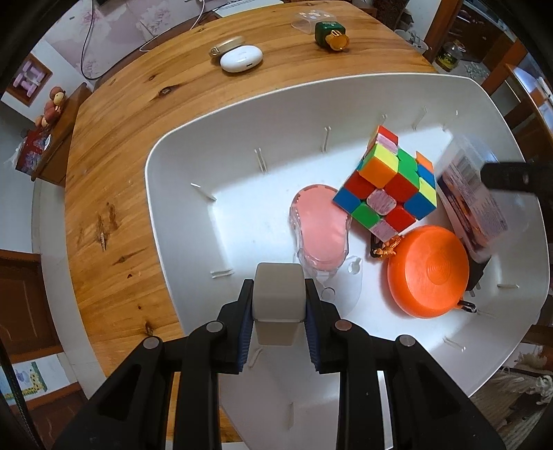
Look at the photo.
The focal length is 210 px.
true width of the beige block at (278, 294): 25 millimetres.
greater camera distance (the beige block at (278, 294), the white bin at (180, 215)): The white bin.
